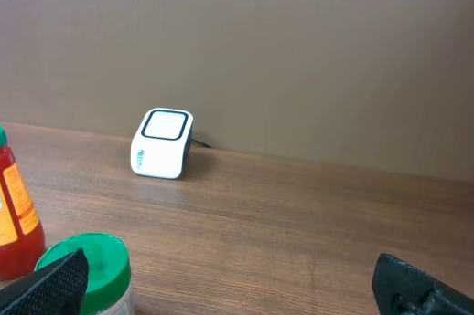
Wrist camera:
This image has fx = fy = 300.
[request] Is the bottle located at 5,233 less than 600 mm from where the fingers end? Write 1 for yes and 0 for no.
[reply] 1
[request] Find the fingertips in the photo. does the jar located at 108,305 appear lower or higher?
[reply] lower
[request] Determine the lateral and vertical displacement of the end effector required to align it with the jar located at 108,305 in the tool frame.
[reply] 85 mm left / 105 mm down
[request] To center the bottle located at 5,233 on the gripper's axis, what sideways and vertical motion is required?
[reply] 210 mm left / 105 mm down
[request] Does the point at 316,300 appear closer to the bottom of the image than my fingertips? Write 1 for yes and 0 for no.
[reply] 1
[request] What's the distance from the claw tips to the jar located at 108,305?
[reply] 152 mm
